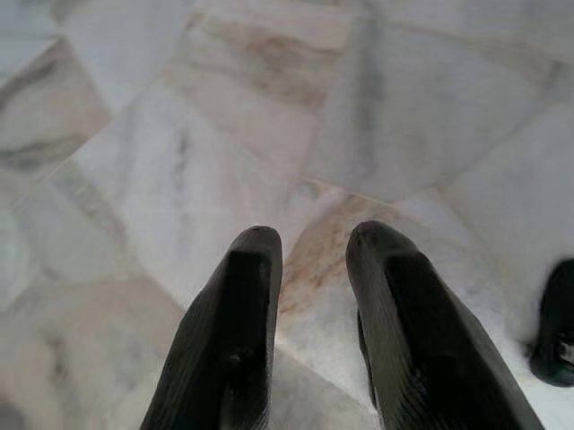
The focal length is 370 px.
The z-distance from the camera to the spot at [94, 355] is 0.80m.
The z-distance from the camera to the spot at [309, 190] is 0.68m.
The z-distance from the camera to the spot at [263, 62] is 0.74m.
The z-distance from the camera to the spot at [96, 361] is 0.80m.
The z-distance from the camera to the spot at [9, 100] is 0.88m.
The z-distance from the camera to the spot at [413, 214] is 0.64m.
